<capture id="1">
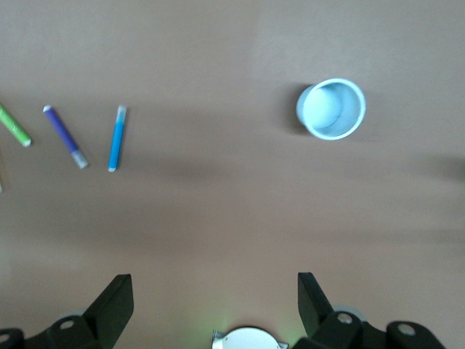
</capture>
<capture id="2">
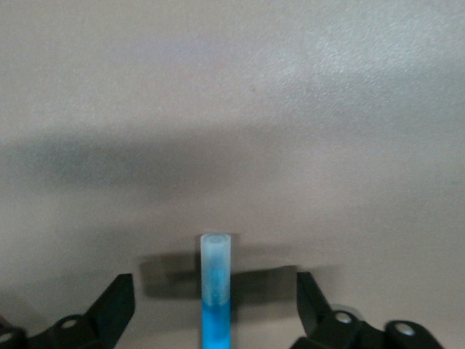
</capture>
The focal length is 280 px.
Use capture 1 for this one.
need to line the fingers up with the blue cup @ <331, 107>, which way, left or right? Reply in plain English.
Right, no doubt.
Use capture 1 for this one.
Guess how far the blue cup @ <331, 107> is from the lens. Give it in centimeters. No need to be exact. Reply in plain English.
Roughly 50 cm from the viewpoint.
